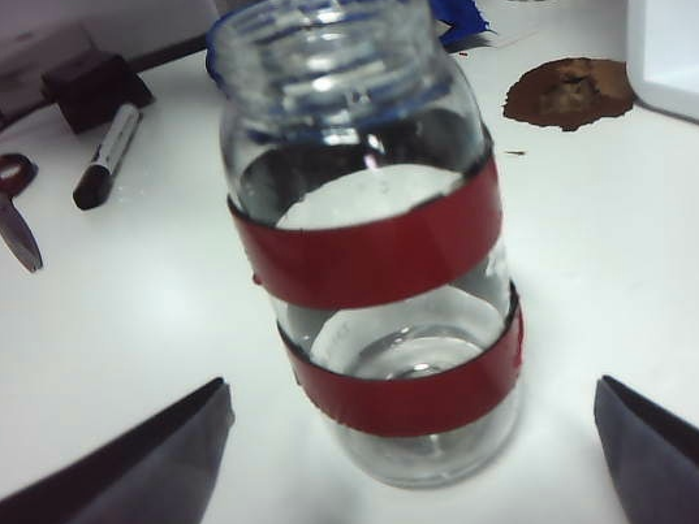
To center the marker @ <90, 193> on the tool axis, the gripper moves 17.9 centimeters to the left and 8.0 centimeters down.
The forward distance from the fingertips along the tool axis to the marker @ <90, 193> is 24.8 centimeters.
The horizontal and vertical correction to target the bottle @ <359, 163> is 0.1 centimeters to the right and 3.7 centimeters up.
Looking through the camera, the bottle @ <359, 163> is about 10.8 centimeters away.
